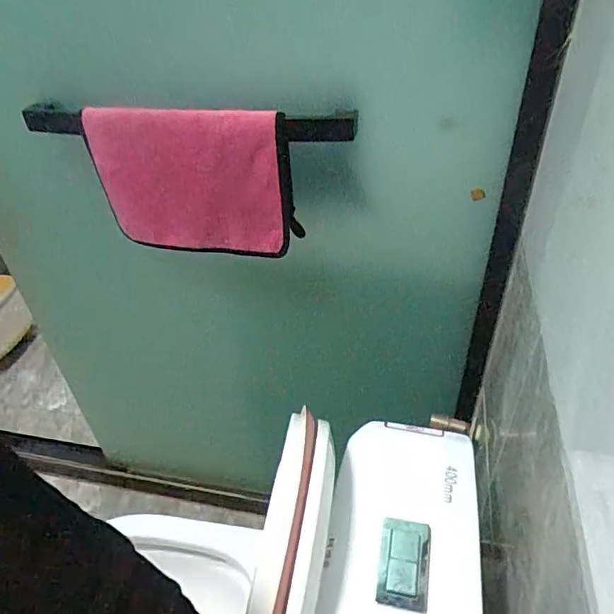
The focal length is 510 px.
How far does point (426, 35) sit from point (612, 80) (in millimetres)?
270

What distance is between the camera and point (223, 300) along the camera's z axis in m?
0.822

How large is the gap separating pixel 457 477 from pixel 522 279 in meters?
0.293

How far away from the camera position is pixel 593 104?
54.9 centimetres

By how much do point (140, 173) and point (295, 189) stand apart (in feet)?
0.703

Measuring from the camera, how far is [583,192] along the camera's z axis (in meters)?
0.609

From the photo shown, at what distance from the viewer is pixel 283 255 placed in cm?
74.1

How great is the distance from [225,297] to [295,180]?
233 millimetres

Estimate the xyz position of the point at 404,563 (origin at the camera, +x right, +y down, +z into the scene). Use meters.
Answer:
(0.091, 0.240, 0.474)

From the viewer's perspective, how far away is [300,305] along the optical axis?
815mm

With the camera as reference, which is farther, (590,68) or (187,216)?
(187,216)

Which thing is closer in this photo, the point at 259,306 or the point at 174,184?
the point at 174,184

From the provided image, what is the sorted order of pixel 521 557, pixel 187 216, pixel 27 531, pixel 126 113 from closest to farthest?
1. pixel 27 531
2. pixel 521 557
3. pixel 126 113
4. pixel 187 216

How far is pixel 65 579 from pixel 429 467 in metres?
0.392

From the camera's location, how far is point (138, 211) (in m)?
0.738

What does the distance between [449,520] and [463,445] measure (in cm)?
9.2

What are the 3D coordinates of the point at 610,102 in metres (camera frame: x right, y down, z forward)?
(0.327, -0.220, 0.546)

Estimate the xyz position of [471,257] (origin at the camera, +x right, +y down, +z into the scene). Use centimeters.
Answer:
(25.5, -7.7, 78.5)

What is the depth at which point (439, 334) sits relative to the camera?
856 mm

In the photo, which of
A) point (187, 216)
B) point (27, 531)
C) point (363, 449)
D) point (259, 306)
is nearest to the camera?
point (27, 531)

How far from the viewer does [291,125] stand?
25.51 inches

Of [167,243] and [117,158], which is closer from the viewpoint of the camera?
[117,158]

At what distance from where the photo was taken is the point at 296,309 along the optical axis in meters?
0.819
